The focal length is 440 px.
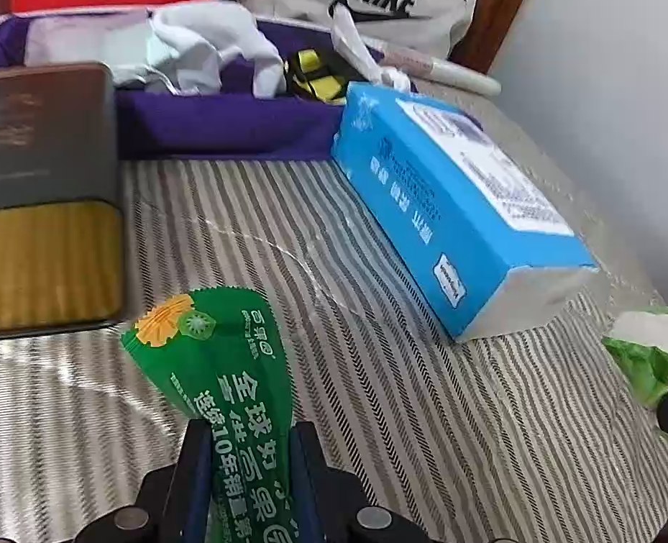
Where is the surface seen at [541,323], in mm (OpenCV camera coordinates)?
(128, 27, 248)

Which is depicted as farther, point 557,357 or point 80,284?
point 557,357

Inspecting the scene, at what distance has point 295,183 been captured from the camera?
0.861 ft

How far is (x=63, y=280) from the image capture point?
127 millimetres

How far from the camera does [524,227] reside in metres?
0.197

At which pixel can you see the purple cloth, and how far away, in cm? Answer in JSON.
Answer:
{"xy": [229, 125], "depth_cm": 24.0}

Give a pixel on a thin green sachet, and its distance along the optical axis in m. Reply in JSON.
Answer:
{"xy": [239, 470], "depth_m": 0.109}

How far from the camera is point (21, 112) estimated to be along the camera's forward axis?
131 millimetres

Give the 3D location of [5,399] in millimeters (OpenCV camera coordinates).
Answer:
(-113, 43, 118)

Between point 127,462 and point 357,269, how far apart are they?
0.471ft

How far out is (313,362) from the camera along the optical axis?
0.583 ft

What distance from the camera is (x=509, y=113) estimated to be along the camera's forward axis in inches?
28.39

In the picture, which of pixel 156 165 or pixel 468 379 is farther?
pixel 156 165

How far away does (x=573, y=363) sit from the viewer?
25.3cm

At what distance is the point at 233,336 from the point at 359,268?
107 mm

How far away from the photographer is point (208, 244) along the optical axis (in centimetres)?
20.2

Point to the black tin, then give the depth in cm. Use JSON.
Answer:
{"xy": [20, 197], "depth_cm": 10.3}

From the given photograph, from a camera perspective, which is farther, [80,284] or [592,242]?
[592,242]

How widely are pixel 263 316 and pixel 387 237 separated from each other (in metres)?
0.132

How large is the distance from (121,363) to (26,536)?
72 millimetres
